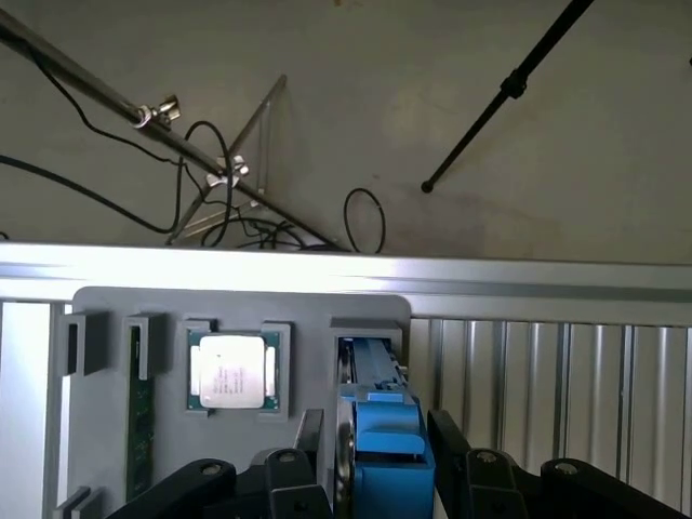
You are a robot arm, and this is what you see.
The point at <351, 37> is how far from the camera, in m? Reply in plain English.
The z-distance from the camera to the point at <351, 37> is 1.114 m.
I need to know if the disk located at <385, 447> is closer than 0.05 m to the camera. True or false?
False
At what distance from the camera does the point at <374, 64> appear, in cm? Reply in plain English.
Along the camera's viewing axis, the point at <374, 64> is 111.2 cm out.
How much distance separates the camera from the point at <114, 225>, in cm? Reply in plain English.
The distance between the lens and the point at <114, 225> is 110.4 cm.
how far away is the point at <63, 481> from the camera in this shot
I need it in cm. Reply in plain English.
The point at <63, 481> is at a depth of 26.6 cm.
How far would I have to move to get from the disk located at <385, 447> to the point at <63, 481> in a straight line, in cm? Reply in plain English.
The disk located at <385, 447> and the point at <63, 481> are 26.6 cm apart.
